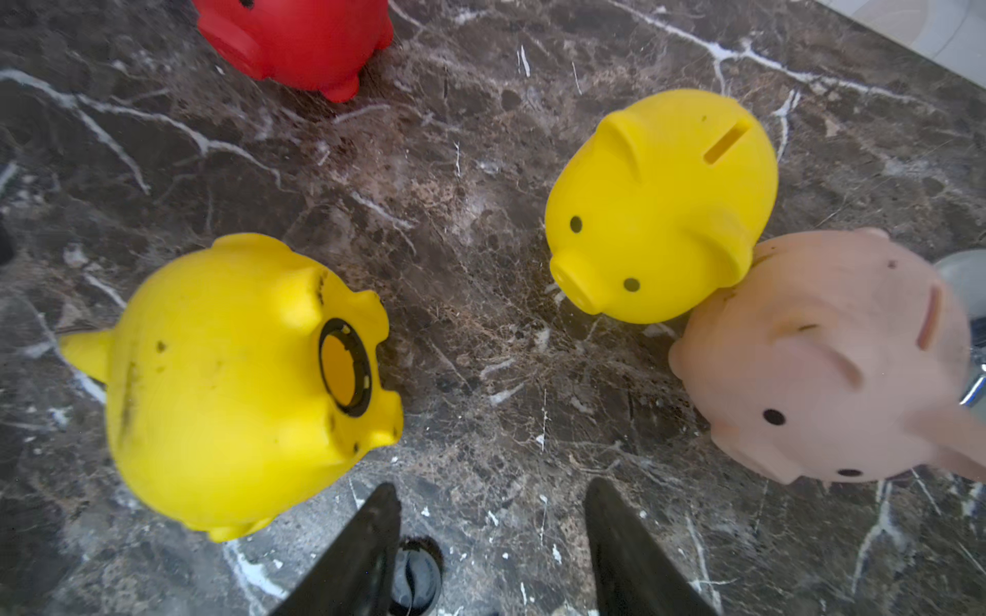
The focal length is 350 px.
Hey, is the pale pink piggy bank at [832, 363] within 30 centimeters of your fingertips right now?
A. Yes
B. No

A.

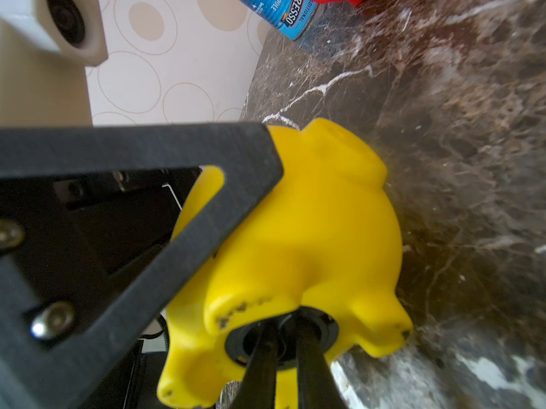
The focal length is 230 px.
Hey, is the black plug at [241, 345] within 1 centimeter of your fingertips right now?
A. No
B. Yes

A.

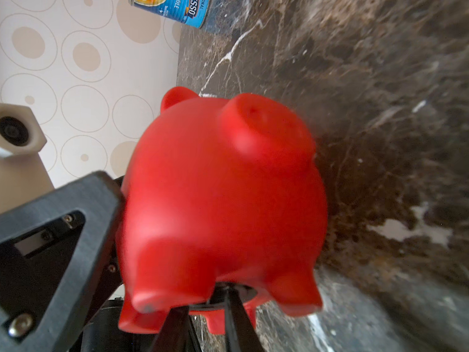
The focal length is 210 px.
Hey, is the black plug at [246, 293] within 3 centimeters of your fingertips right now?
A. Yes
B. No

A.

